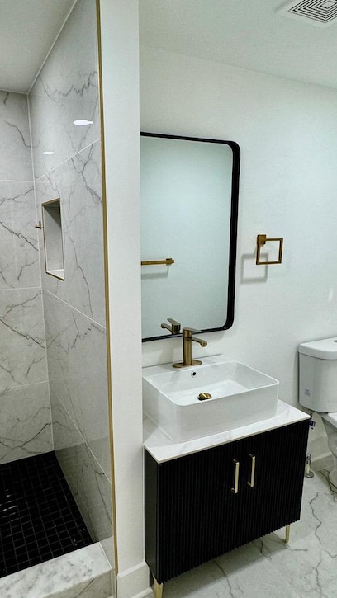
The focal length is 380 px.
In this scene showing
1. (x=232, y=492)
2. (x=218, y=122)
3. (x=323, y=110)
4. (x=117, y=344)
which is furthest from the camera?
(x=323, y=110)

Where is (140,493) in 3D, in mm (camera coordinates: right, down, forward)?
(-113, 781, 1484)

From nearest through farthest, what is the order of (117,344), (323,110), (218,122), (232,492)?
1. (117,344)
2. (232,492)
3. (218,122)
4. (323,110)

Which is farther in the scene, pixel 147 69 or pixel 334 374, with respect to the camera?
pixel 334 374

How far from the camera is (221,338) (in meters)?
2.04

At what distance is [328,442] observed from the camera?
2416mm

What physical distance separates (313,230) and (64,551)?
2.13m

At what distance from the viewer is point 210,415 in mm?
1497

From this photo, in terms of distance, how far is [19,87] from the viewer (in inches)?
79.8

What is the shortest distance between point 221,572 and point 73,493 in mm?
841

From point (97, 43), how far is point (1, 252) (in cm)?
134

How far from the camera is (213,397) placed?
6.05 feet

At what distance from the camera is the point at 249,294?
6.90 ft

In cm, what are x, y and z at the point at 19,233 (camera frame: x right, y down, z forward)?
(-88, -38, 219)

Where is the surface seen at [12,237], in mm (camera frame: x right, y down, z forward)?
(-912, -352, 2168)

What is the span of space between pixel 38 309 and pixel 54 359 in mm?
351

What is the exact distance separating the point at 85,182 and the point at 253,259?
106 cm

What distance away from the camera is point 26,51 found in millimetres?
1605

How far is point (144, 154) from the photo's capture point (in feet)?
5.51

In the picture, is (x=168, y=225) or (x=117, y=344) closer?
(x=117, y=344)

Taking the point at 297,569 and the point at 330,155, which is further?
the point at 330,155

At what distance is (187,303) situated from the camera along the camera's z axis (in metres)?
1.89

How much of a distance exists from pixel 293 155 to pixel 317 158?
0.19m
